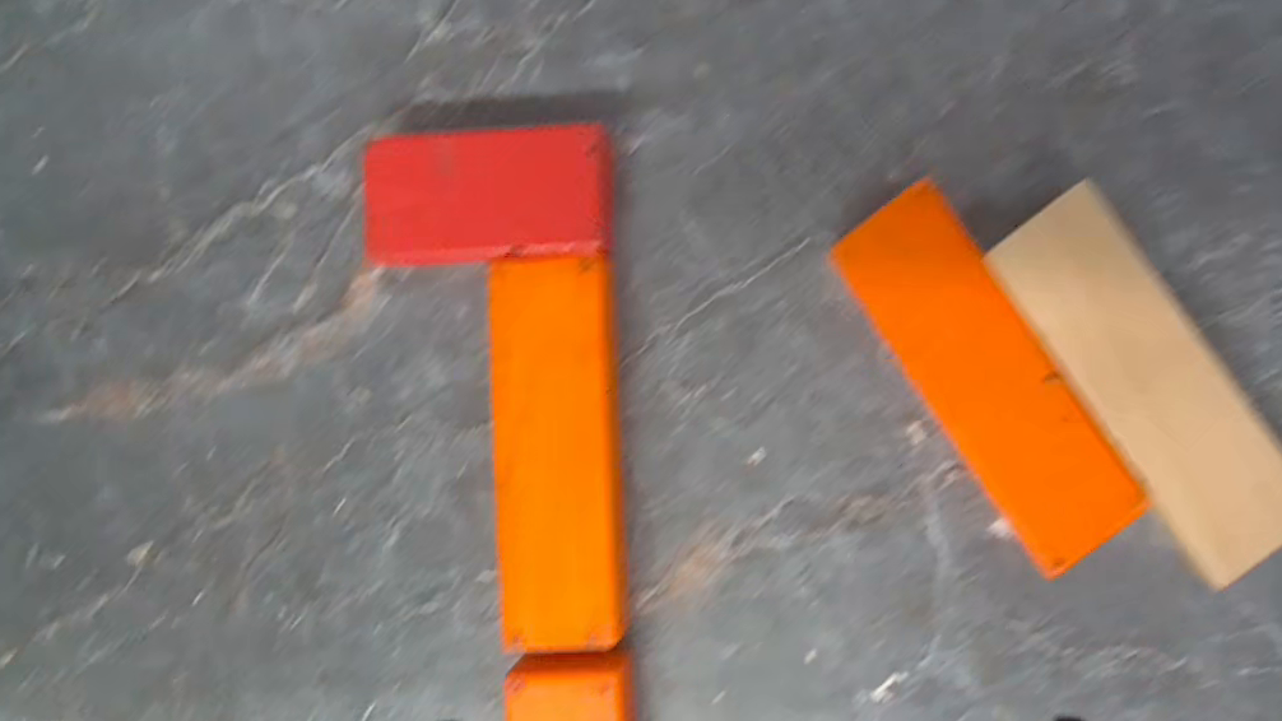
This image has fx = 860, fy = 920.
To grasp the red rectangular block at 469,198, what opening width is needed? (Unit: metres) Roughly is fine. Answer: Best guess: 0.03 metres.
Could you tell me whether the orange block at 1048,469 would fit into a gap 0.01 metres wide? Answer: no
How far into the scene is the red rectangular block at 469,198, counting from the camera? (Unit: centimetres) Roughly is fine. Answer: Roughly 22 centimetres from the viewpoint.
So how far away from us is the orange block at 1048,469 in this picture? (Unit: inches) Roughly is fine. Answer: The depth is 8 inches.
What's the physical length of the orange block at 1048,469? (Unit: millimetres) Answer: 91 millimetres or so.
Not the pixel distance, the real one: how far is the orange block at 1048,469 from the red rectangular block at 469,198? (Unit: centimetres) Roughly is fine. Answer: About 16 centimetres.
